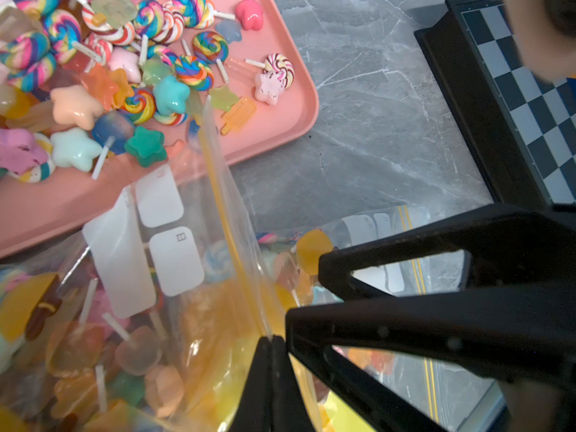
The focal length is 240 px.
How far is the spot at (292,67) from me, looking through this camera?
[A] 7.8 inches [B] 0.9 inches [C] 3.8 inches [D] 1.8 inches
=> [A] 7.8 inches
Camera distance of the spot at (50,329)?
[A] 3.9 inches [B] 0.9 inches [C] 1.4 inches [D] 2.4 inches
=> [A] 3.9 inches
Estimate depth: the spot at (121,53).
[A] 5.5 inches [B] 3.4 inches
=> [A] 5.5 inches
